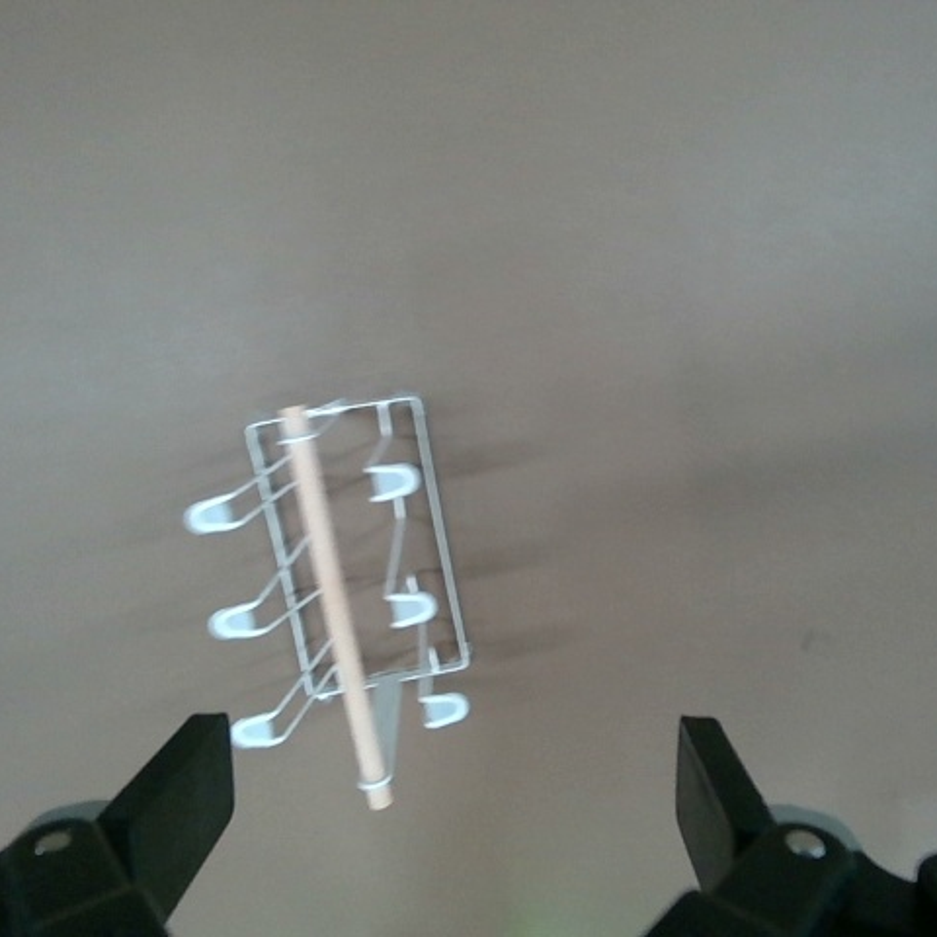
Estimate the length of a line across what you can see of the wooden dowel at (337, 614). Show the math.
True span: about 24.7 cm
Opposite edges: (292, 409), (380, 809)
Span in the image = sqrt((380 - 292)^2 + (809 - 409)^2) = 410 px
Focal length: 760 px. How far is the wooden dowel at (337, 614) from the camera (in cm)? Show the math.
Depth = focal length * true span / span in the image = 760 * 24.7 / 410 = 45.8 cm
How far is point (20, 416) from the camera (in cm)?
57.2
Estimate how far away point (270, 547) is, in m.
0.606
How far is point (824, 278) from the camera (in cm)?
61.0
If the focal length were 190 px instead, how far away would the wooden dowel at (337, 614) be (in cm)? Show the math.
Depth = focal length * true span / span in the image = 190 * 24.7 / 410 = 11.4 cm
